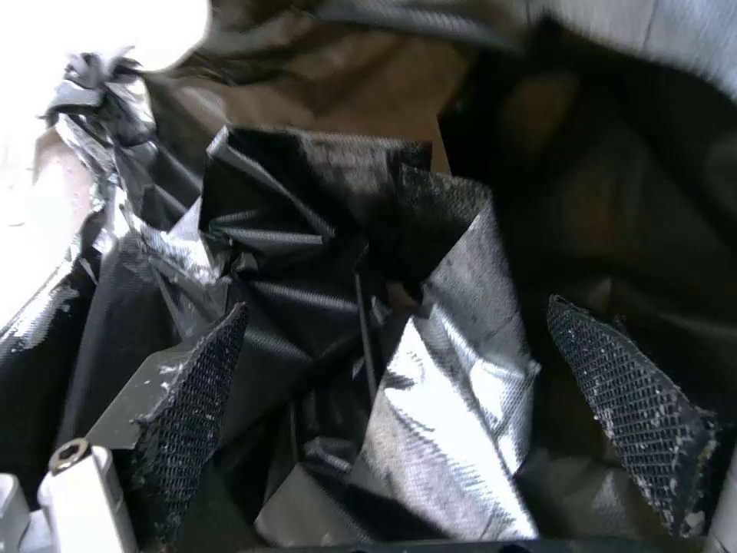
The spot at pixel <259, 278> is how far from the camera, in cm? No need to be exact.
22 cm
